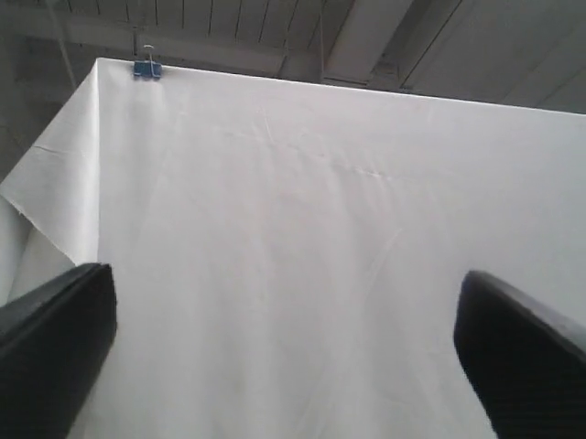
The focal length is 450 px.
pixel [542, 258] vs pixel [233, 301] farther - Pixel [542, 258]
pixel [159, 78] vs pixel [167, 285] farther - Pixel [159, 78]
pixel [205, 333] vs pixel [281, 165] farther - Pixel [281, 165]
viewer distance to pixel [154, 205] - 29 inches
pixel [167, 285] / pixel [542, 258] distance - 27 inches
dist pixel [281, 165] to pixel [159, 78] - 11 inches
